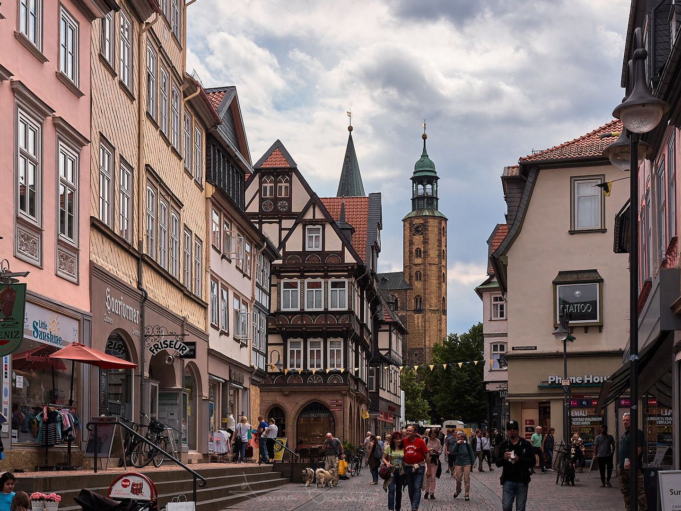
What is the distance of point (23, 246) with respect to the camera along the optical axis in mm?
15665

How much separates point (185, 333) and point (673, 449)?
14891 millimetres

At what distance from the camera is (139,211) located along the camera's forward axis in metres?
23.1

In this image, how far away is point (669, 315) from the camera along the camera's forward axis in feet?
53.5

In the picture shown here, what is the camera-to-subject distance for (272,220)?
58.4m

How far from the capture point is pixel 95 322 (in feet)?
62.9

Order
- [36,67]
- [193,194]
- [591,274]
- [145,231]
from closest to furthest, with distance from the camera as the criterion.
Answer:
[36,67]
[145,231]
[193,194]
[591,274]

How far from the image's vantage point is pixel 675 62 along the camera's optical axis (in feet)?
47.9

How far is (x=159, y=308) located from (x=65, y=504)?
11.3 metres

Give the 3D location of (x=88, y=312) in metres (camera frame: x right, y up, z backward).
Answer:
(-4.69, -1.07, -18.79)

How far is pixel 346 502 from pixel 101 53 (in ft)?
35.9

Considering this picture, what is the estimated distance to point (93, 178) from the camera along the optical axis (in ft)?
64.1

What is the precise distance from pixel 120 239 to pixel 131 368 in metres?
3.21

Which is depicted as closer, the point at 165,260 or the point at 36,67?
the point at 36,67

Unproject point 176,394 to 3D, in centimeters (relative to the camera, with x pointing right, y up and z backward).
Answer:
(-429, -365, -2647)

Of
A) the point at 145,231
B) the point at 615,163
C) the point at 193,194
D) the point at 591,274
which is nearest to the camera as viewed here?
the point at 615,163

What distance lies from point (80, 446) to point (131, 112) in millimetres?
7906

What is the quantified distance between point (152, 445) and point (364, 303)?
163ft

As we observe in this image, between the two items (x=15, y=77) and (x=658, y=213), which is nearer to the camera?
(x=15, y=77)

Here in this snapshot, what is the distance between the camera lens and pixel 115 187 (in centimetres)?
2114

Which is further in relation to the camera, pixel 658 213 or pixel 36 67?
pixel 658 213

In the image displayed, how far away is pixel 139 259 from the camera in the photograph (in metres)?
22.9

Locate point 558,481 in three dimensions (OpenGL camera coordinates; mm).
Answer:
(6288, -6507, -29266)
